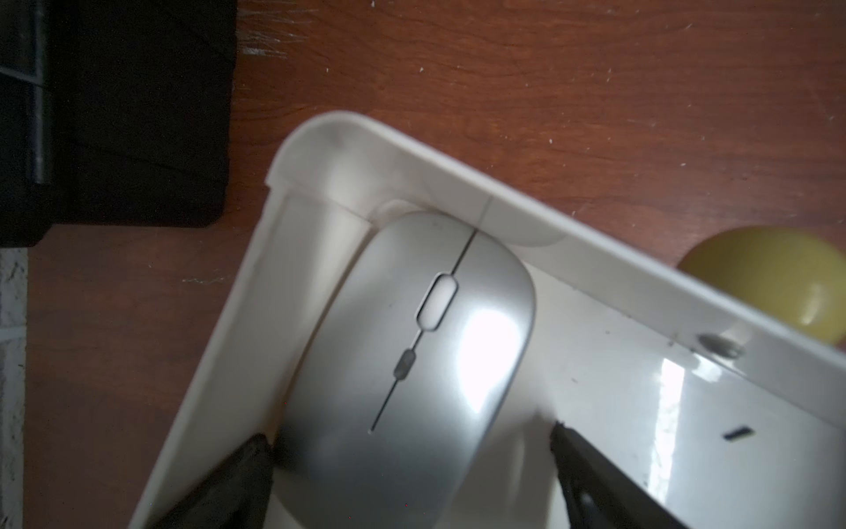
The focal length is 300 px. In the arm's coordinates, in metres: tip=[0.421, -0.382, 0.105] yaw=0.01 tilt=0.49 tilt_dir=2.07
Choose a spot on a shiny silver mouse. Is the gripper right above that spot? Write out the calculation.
Shiny silver mouse: pixel (412, 348)
Spot straight below the gripper: (451, 355)
Gap right in the picture ~ -0.002 m
Gap up in the picture ~ 0.027 m
Picture right, in the arm's axes = (cos(yaw), sin(yaw)) = (cos(0.01), sin(0.01)) = (1.000, 0.010)
Picture up, in the arm's axes = (-sin(yaw), cos(yaw)) = (-0.010, 1.000)
Move = gap right * picture right + gap up * picture up = -0.002 * (1.000, 0.010) + 0.027 * (-0.010, 1.000) = (-0.002, 0.027) m
New position = tip + move = (0.421, -0.382) + (-0.002, 0.027) = (0.419, -0.355) m
Length of the move = sqrt((-0.002)**2 + 0.027**2) = 0.027 m
Lined up (within 0.02 m)? 0.027 >= 0.02, so no
